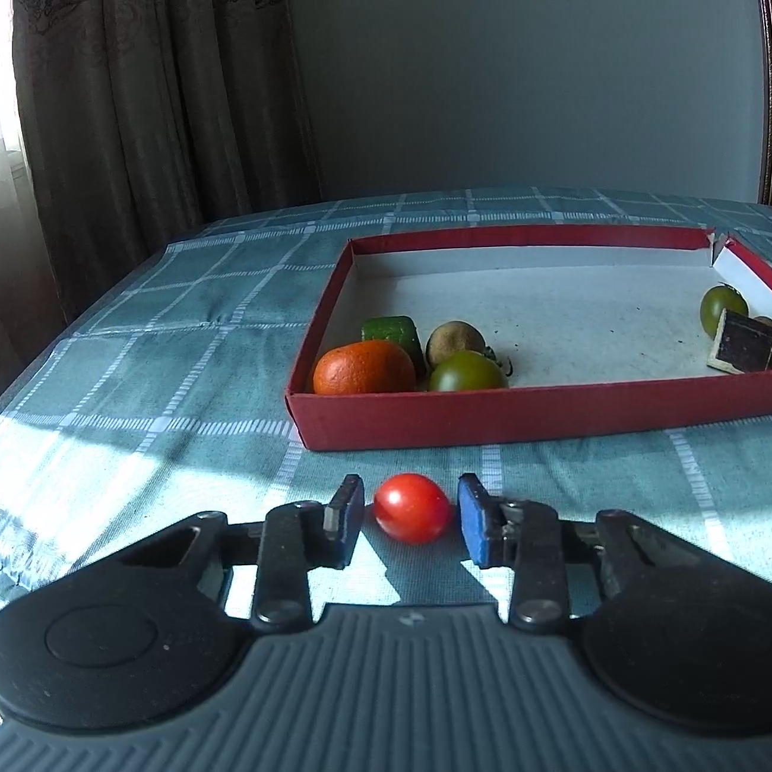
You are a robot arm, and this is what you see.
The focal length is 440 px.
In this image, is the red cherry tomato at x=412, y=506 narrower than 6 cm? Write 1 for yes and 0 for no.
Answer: 1
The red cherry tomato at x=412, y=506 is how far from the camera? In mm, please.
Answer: approximately 149 mm
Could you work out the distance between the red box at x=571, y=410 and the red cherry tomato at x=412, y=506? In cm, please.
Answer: approximately 7.8 cm
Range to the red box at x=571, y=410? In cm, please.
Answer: approximately 17.6 cm
